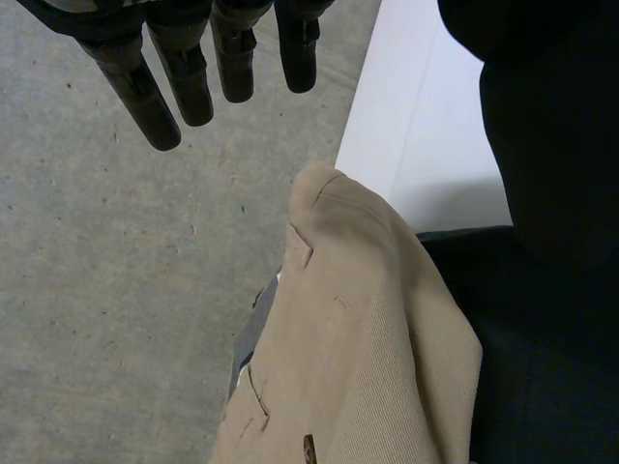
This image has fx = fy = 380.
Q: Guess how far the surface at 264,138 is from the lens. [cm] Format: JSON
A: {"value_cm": 51.1}
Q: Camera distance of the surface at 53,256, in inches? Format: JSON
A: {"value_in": 17.7}
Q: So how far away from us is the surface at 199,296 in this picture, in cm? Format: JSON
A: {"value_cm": 50.9}
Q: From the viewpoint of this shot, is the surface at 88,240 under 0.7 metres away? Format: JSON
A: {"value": true}
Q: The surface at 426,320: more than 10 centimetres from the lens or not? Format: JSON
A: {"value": true}
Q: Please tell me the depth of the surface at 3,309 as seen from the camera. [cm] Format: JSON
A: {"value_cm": 43.8}
